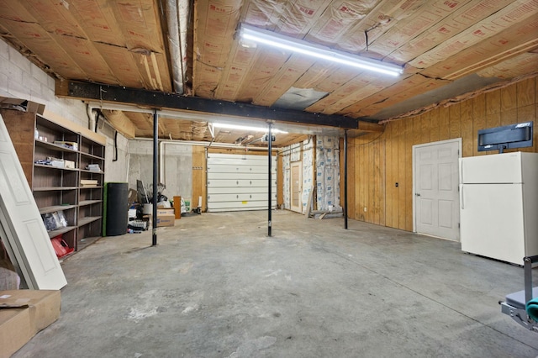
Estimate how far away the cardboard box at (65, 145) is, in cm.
338.1
